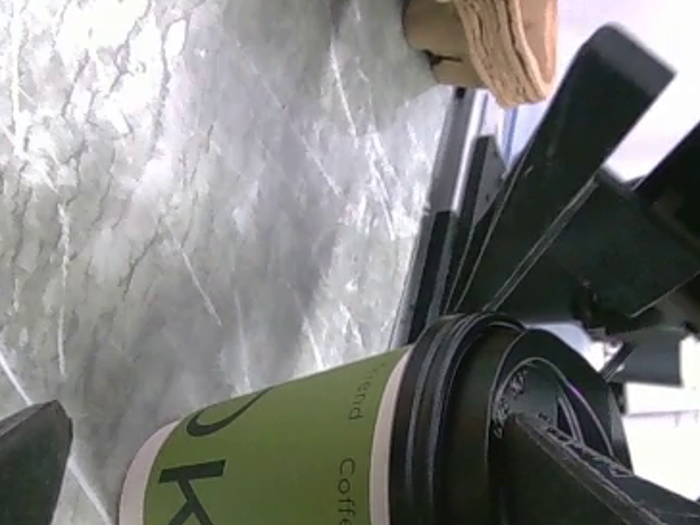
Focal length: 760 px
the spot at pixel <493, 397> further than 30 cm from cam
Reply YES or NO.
NO

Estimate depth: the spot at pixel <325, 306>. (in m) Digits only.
0.325

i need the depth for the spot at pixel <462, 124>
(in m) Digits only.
0.503

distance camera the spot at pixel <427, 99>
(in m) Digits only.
0.452

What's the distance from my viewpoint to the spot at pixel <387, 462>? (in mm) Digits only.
144

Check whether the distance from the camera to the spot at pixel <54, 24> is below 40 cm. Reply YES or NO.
YES

